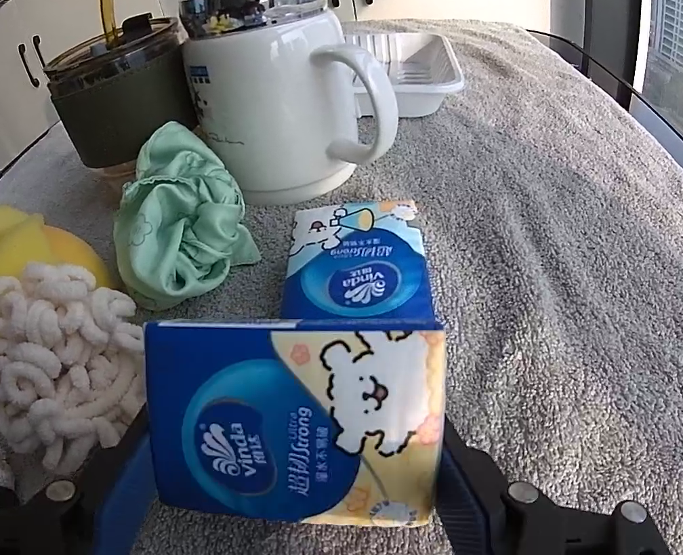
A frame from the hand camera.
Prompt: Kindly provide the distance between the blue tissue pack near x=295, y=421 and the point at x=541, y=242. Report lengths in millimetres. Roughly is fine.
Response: 151 millimetres

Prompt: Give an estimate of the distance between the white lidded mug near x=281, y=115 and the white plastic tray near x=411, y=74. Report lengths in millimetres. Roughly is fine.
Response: 228 millimetres

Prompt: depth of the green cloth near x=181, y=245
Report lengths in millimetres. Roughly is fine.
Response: 162 millimetres

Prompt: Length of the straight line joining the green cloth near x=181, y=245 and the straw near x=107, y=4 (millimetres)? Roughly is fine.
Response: 157 millimetres

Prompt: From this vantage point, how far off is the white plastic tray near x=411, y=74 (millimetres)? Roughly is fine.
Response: 359 millimetres

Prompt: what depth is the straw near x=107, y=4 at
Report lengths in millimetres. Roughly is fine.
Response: 169 millimetres

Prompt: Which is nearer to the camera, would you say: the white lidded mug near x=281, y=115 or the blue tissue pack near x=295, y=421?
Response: the blue tissue pack

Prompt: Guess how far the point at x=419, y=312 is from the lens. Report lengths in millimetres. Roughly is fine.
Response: 131 millimetres

